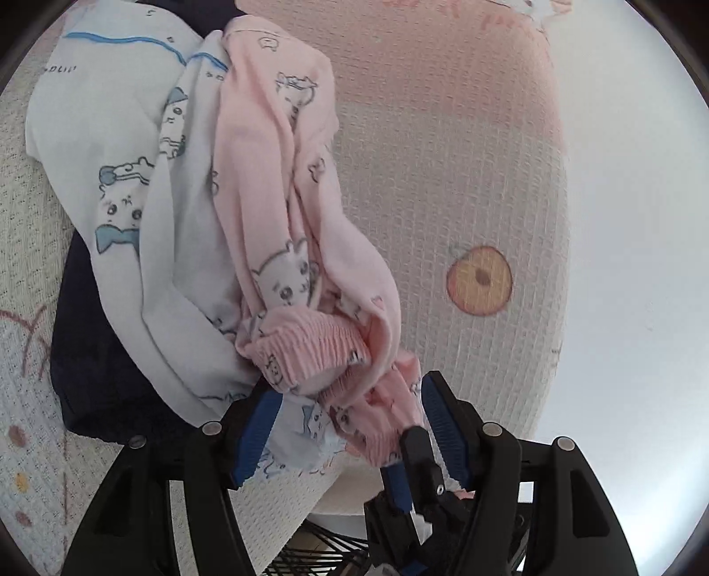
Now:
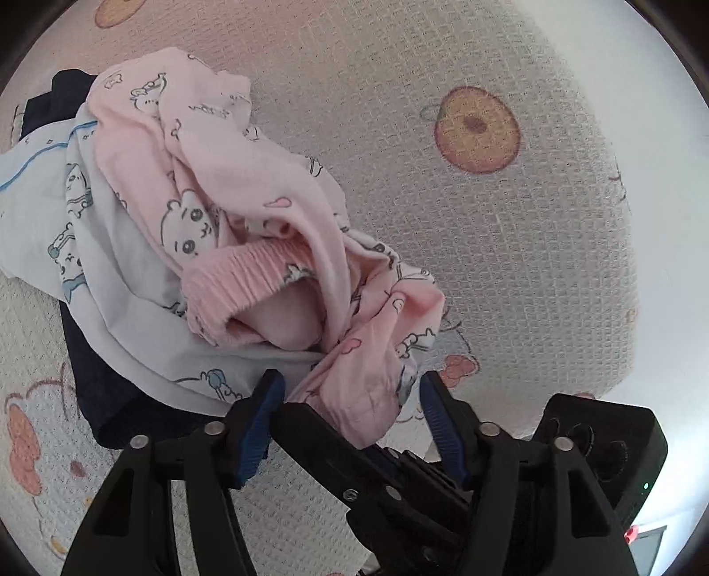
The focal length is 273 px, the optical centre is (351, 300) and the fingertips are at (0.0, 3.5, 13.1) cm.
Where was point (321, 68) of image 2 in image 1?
[401, 160]
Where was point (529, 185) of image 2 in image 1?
[494, 335]
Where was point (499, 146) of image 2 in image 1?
[489, 301]
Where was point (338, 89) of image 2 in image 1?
[401, 187]
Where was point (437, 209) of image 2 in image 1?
[417, 321]
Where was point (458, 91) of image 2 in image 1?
[487, 248]
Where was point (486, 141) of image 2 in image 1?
[483, 293]
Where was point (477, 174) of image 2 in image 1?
[462, 312]
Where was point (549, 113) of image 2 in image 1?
[537, 294]
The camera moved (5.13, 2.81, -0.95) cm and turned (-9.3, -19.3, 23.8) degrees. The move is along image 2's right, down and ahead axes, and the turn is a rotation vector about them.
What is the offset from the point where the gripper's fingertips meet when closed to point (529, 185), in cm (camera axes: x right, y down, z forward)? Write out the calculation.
In image 1: (494, 335)
Lens distortion: too large to triangulate
Depth by eye: about 19.1 cm
Right of the camera: about 16.0 cm
Down from the camera: about -10.3 cm
Offset = (right, down, depth) - fingertips = (16.0, -10.3, 19.1) - (0.0, 3.5, 13.1) = (16.0, -13.8, 6.0) cm
Between the fingers? no
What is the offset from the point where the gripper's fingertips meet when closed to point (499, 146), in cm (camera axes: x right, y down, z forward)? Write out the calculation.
In image 1: (489, 301)
Lens distortion: too large to triangulate
Depth by eye: about 18.3 cm
Right of the camera: about 12.7 cm
Down from the camera: about -13.2 cm
Offset = (right, down, depth) - fingertips = (12.7, -13.2, 18.3) - (0.0, 3.5, 13.1) = (12.7, -16.7, 5.2) cm
Between the fingers? no
